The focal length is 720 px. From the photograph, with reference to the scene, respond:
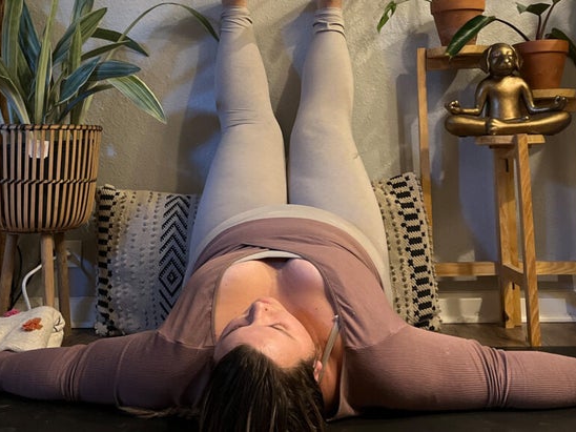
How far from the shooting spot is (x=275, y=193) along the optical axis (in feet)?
6.14

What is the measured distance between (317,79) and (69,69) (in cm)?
69

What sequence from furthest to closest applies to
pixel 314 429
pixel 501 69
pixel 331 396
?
pixel 501 69
pixel 331 396
pixel 314 429

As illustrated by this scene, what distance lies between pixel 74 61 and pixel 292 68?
0.68m

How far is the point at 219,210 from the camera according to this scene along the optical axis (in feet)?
5.86

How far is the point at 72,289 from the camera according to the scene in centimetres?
233

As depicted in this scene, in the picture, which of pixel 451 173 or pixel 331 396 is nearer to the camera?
pixel 331 396

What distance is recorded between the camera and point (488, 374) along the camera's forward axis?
4.01ft

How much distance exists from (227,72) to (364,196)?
584 millimetres

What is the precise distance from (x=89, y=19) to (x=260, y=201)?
0.73m

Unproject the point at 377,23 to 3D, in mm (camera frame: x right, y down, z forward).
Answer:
(283, -605, 2267)

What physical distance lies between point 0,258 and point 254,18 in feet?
3.60

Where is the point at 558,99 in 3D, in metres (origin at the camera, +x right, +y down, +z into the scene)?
(0.76, -0.33, 2.00)

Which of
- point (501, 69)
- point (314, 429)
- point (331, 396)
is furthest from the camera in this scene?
point (501, 69)

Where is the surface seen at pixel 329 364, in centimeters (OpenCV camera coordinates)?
(7, 26, 125)

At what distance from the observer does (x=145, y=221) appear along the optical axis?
2153mm

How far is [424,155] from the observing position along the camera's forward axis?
217 cm

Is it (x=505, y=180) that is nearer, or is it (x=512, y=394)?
(x=512, y=394)

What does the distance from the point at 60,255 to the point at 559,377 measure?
4.68ft

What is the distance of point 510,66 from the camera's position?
2006mm

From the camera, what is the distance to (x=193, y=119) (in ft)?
7.64

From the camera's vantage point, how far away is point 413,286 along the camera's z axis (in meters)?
2.08

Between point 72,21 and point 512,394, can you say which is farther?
point 72,21
